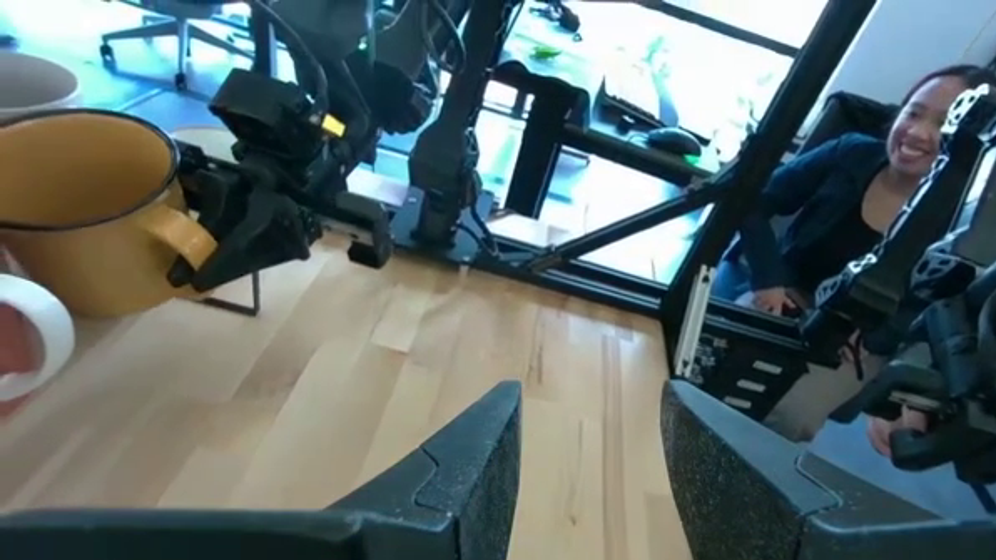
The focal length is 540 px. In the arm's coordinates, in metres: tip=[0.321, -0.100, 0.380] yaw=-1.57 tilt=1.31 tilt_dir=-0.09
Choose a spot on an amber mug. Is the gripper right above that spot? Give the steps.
Amber mug: at (97, 224)
Spot straight below the gripper: below the image
Offset right in the image ≈ -0.232 m
Offset up in the image ≈ 0.199 m
Image right, in the arm's axes = (cos(yaw), sin(yaw)) = (cos(-1.57), sin(-1.57)) = (0.001, -1.000)
Image up, in the arm's axes = (-sin(yaw), cos(yaw)) = (1.000, 0.001)
Move = offset right × image right + offset up × image up = -0.232 × (0.001, -1.000) + 0.199 × (1.000, 0.001) = (0.199, 0.232) m
Target = tip + move = (0.321, -0.100) + (0.199, 0.232) = (0.520, 0.132) m
Length of the move = √(0.199² + 0.232²) = 0.306 m
Lined up (within 0.02 m)? 0.306 ≥ 0.02, so no
